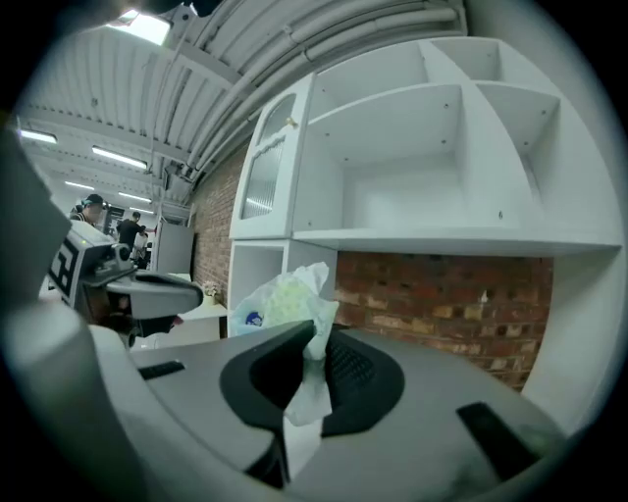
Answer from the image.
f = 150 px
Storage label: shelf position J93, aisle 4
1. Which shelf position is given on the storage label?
J93
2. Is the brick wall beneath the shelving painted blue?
No, the brick wall beneath the shelving is reddish-brown.
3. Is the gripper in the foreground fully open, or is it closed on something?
Closed on something
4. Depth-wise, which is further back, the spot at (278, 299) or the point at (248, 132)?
point at (248, 132)
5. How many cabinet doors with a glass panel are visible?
One
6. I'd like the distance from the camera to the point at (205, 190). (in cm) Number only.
202.0
